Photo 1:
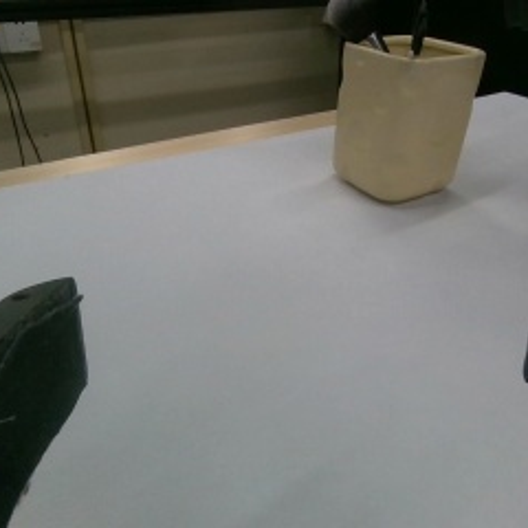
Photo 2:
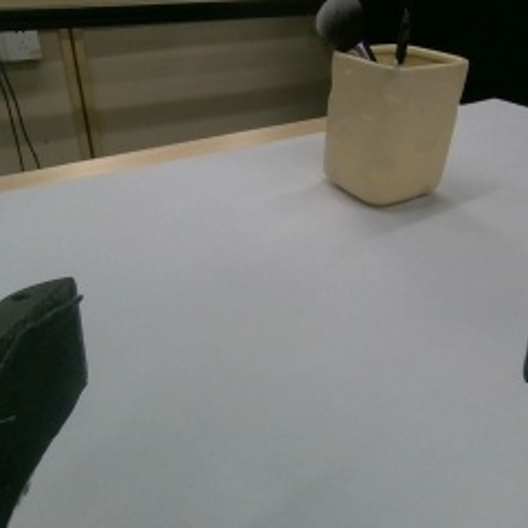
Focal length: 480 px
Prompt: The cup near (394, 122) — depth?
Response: 13.5 inches

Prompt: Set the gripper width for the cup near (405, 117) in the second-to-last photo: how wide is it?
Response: 3.8 inches

